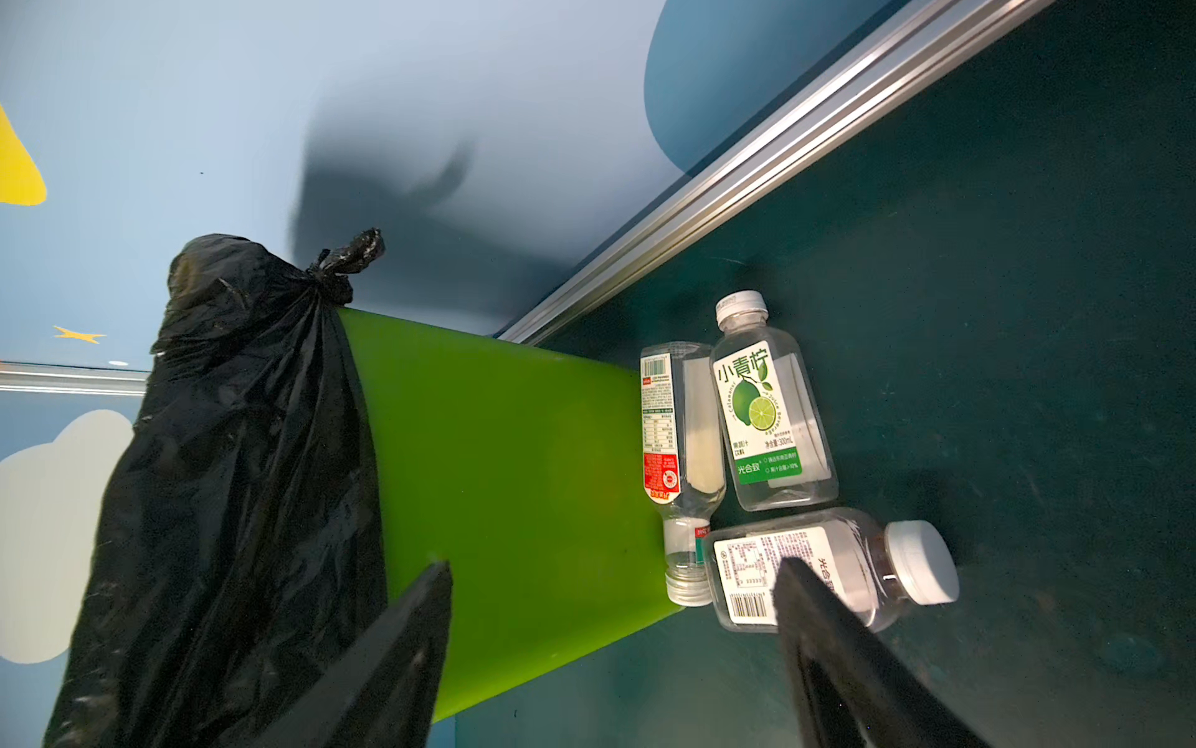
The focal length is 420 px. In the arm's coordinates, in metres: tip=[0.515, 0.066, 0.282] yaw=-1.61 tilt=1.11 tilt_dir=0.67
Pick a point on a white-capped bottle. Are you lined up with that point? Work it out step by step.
White-capped bottle: pixel (679, 401)
Spot straight below the gripper: (951, 511)
Error right in the picture ≈ -0.157 m
Error up in the picture ≈ 0.076 m
Picture right, in the arm's axes = (cos(yaw), sin(yaw)) = (cos(-1.61), sin(-1.61)) = (-0.039, -0.999)
Picture up, in the arm's axes = (-sin(yaw), cos(yaw)) = (0.999, -0.039)
Move = error right × picture right + error up × picture up = -0.157 × (-0.039, -0.999) + 0.076 × (0.999, -0.039) = (0.082, 0.154) m
Goal = tip + move = (0.515, 0.066) + (0.082, 0.154) = (0.597, 0.220) m
Length of the move = √(0.082² + 0.154²) = 0.174 m
Lined up (within 0.02 m)? 0.174 ≥ 0.02, so no
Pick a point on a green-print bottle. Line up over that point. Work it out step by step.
Green-print bottle: pixel (774, 437)
Spot straight below the gripper: (951, 511)
Error right in the picture ≈ -0.083 m
Error up in the picture ≈ 0.044 m
Picture right, in the arm's axes = (cos(yaw), sin(yaw)) = (cos(-1.61), sin(-1.61)) = (-0.039, -0.999)
Picture up, in the arm's axes = (-sin(yaw), cos(yaw)) = (0.999, -0.039)
Move = error right × picture right + error up × picture up = -0.083 × (-0.039, -0.999) + 0.044 × (0.999, -0.039) = (0.047, 0.081) m
Goal = tip + move = (0.515, 0.066) + (0.047, 0.081) = (0.562, 0.147) m
Length of the move = √(0.047² + 0.081²) = 0.094 m
Already lined up (within 0.02 m)? 0.094 ≥ 0.02, so no
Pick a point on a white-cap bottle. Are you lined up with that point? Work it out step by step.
White-cap bottle: pixel (886, 567)
Spot straight below the gripper: (951, 511)
Error right in the picture ≈ -0.029 m
Error up in the picture ≈ -0.030 m
Picture right, in the arm's axes = (cos(yaw), sin(yaw)) = (cos(-1.61), sin(-1.61)) = (-0.039, -0.999)
Picture up, in the arm's axes = (-sin(yaw), cos(yaw)) = (0.999, -0.039)
Move = error right × picture right + error up × picture up = -0.029 × (-0.039, -0.999) + (-0.030) × (0.999, -0.039) = (-0.029, 0.030) m
Goal = tip + move = (0.515, 0.066) + (-0.029, 0.030) = (0.486, 0.096) m
Length of the move = √((-0.029)² + 0.030²) = 0.042 m
Lined up (within 0.02 m)? 0.042 ≥ 0.02, so no
